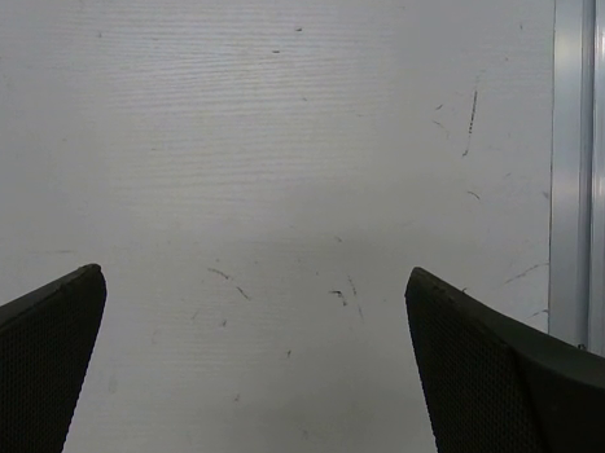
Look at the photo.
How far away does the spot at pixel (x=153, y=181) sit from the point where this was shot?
36.0 centimeters
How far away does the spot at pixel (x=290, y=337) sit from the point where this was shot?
36.6 centimeters
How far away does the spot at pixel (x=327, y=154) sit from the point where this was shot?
35.8 centimeters
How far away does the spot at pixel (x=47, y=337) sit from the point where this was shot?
11.0 centimeters
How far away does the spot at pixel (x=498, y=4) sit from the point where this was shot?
35.2 centimeters
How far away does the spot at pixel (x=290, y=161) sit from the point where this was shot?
35.9 centimeters
